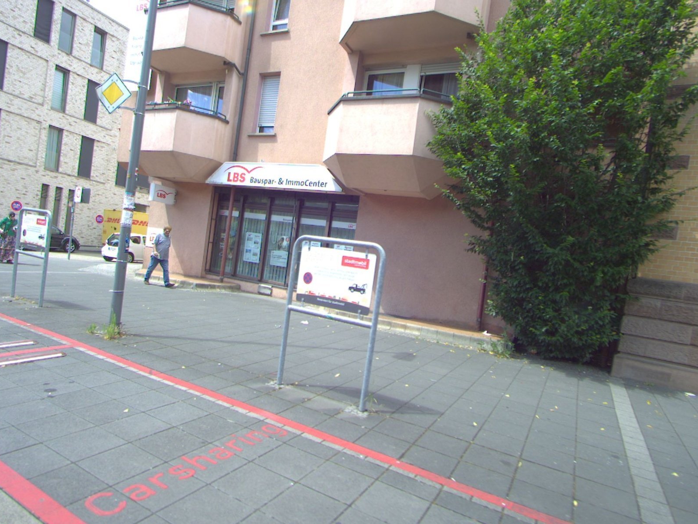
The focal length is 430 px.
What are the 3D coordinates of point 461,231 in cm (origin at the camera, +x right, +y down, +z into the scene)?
(252, -66, 982)

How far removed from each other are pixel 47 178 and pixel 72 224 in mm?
2994

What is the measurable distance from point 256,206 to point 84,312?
20.6ft

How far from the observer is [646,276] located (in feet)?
23.6

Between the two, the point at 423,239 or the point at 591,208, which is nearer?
the point at 591,208

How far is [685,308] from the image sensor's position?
6834 millimetres

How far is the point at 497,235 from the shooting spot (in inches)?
316

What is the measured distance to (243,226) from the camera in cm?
1298

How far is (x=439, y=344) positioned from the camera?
26.9 ft

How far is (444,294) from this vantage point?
32.5ft

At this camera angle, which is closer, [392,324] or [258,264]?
[392,324]

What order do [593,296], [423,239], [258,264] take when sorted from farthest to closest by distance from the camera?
[258,264]
[423,239]
[593,296]

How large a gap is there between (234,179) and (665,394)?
10470mm

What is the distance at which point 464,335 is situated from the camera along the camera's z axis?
8.64 metres

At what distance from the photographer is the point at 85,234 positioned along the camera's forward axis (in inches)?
1079

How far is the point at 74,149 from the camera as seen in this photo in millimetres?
26245

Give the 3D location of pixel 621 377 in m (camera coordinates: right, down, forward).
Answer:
(4.40, 1.80, 7.10)

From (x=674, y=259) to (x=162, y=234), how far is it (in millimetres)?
11184

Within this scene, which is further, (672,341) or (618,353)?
(618,353)

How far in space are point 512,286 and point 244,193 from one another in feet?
26.7

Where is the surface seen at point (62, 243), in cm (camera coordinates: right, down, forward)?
(-1542, -96, 2257)

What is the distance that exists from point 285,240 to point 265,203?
133 cm

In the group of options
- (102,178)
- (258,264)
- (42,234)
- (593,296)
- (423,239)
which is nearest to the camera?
(42,234)
